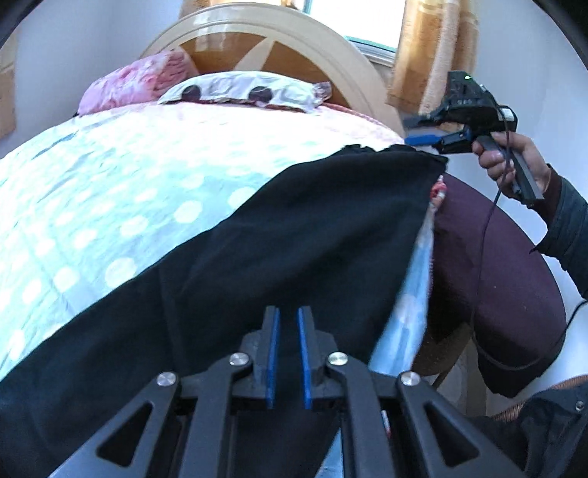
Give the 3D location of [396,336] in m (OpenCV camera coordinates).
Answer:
(0.079, 0.073, 0.157)

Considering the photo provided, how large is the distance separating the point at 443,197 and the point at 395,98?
0.651 m

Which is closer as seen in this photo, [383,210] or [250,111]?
[383,210]

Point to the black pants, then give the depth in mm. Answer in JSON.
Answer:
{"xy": [278, 245], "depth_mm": 185}

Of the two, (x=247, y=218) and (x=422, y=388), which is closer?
(x=422, y=388)

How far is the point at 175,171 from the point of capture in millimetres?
282

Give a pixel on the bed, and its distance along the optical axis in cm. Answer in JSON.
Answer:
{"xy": [101, 191], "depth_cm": 23.9}

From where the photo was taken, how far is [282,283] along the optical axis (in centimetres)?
16.0

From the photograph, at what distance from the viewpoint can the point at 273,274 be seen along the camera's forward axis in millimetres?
163

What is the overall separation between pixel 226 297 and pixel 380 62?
1.089m

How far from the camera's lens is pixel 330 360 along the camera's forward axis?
7.5cm

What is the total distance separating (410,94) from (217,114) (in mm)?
769

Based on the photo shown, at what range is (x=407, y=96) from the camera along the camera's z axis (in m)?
0.774

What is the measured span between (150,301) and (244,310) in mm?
63

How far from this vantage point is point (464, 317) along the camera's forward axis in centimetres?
20.5

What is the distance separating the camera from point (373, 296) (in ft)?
0.549

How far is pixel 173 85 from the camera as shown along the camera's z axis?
0.908m

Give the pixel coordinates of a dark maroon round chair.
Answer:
[498,283]

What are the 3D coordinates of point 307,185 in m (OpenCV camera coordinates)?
(0.013, -0.053, 0.229)

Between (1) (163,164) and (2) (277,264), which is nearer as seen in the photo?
(2) (277,264)

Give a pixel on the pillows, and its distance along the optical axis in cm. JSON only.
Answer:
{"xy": [240, 91], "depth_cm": 68.0}
